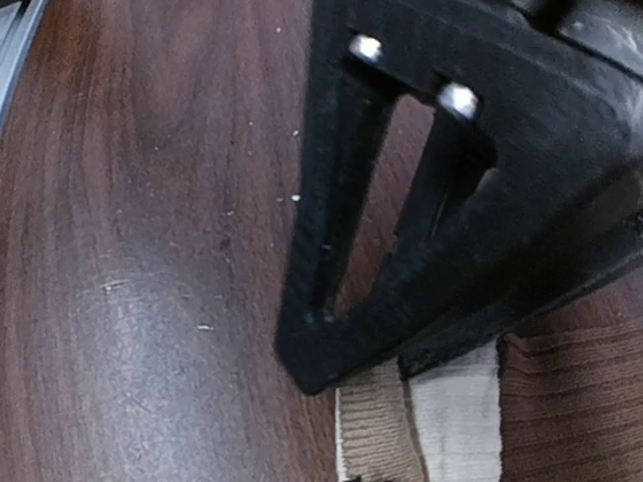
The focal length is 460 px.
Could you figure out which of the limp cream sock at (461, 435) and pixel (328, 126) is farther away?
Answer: The limp cream sock at (461, 435)
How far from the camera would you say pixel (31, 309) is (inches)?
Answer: Roughly 4.8 inches
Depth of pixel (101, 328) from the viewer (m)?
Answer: Roughly 0.120 meters
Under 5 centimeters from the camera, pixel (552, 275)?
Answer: No
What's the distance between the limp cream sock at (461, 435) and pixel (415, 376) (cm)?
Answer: Roughly 2.0 centimeters
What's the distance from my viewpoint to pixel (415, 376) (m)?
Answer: Roughly 0.111 meters
